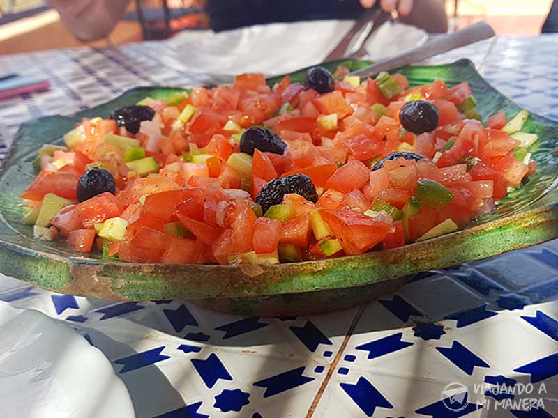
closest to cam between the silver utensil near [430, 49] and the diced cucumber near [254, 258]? The diced cucumber
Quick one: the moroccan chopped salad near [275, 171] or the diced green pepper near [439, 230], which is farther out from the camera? The moroccan chopped salad
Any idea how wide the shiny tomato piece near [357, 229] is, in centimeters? About 1.7 centimeters
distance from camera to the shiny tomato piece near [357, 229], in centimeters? About 35.8 centimeters
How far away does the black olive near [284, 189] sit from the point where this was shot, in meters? About 0.396 meters
